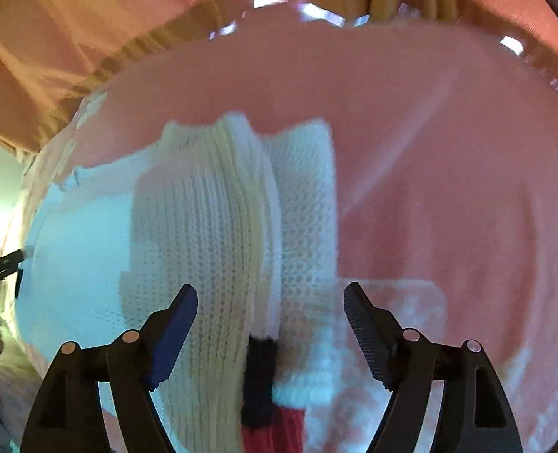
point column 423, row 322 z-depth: 11.9cm
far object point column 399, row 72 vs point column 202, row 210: Point column 399, row 72
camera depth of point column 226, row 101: 22.2cm
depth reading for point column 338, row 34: 22.6cm
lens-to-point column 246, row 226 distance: 13.8cm
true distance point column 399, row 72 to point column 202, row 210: 23.1cm
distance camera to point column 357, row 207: 15.3cm
